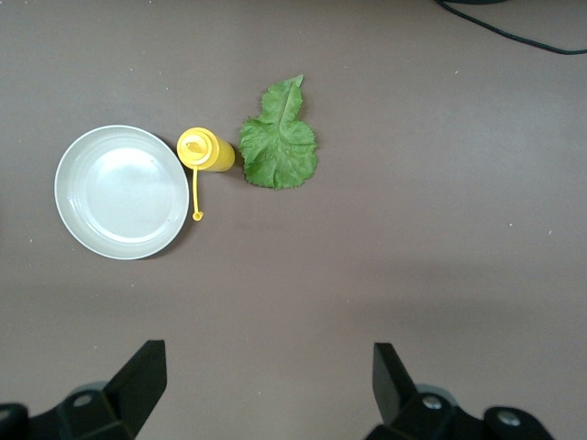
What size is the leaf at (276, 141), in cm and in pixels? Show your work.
Physical span ≈ 14.4 cm
Edge pixels: (267, 91), (285, 187)
Apparent span = sqrt((285 - 267)^2 + (187 - 91)^2) = 98 px
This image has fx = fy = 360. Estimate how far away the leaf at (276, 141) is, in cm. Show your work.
Distance = focal length * physical span / apparent span = 360 * 14.4 / 98 = 52.9 cm
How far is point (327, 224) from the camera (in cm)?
55.5
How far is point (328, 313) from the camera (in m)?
0.572
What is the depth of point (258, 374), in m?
0.584
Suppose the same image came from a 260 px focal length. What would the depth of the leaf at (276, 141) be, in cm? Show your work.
Distance = focal length * physical span / apparent span = 260 * 14.4 / 98 = 38.2 cm
